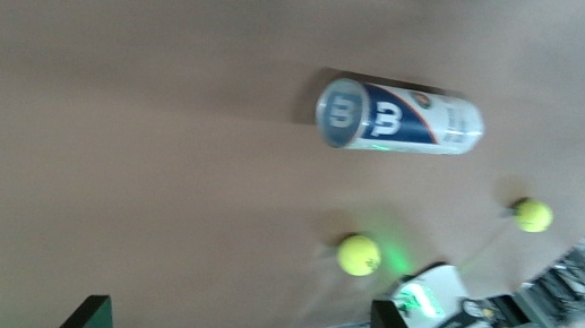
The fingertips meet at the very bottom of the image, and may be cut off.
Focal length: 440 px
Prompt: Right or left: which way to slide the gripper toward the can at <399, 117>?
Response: right

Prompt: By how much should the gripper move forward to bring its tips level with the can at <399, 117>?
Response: 312 mm

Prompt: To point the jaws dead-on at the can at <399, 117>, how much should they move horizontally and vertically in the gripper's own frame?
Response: 149 mm to the right, then 78 mm up

